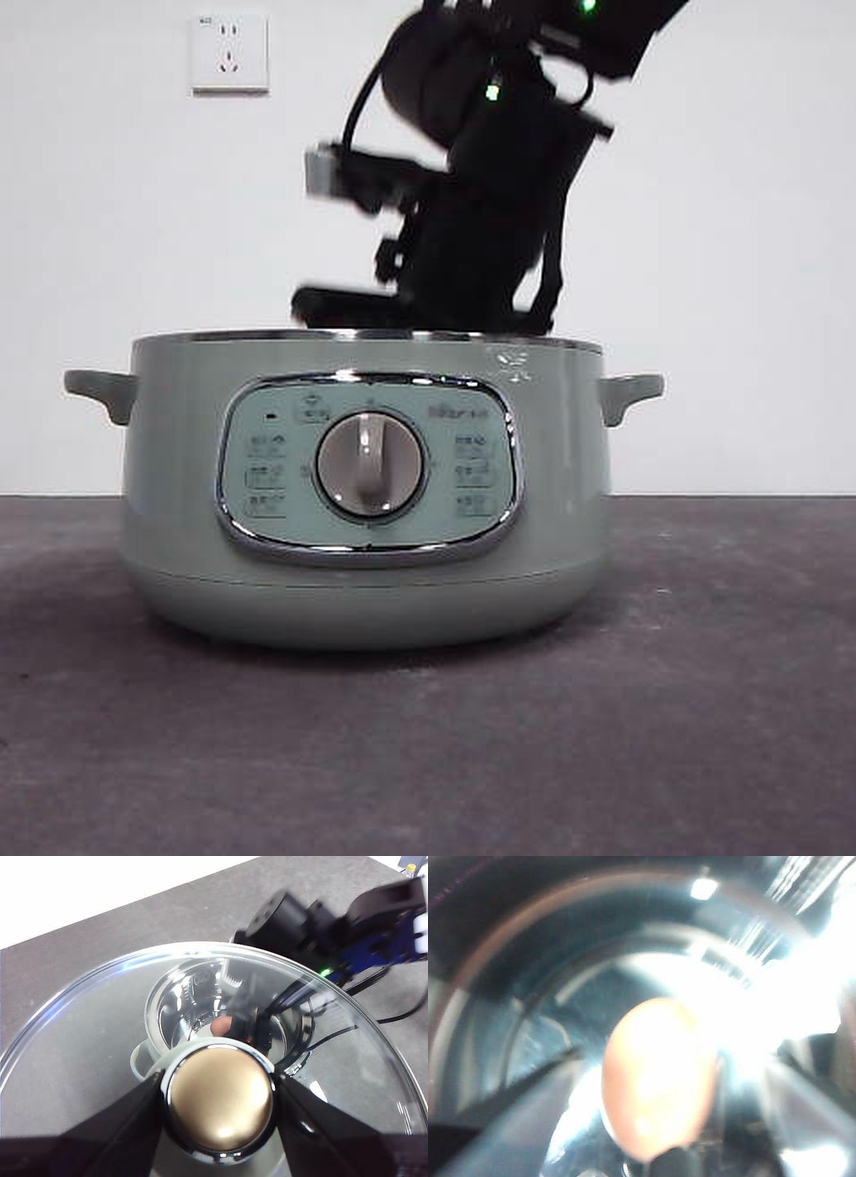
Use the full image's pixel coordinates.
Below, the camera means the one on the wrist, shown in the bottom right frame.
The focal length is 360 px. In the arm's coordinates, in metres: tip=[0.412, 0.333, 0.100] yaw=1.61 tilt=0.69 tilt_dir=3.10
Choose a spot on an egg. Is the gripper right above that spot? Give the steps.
Egg: at (659, 1086)
Going straight down, the gripper lands at: (667, 1060)
Offset right in the image ≈ -0.003 m
Offset up in the image ≈ -0.011 m
Image right, in the arm's axes = (cos(yaw), sin(yaw)) = (cos(1.61), sin(1.61)) = (-0.039, 0.999)
Image up, in the arm's axes = (-sin(yaw), cos(yaw)) = (-0.999, -0.039)
Move = offset right * image right + offset up * image up = -0.003 * (-0.039, 0.999) + (-0.011) * (-0.999, -0.039) = (0.011, -0.003) m
Goal = tip + move = (0.412, 0.333) + (0.011, -0.003) = (0.423, 0.330) m
Length of the move = sqrt(0.011^2 + (-0.003)^2) = 0.011 m
Lined up (within 0.02 m)? 0.011 < 0.02, so yes
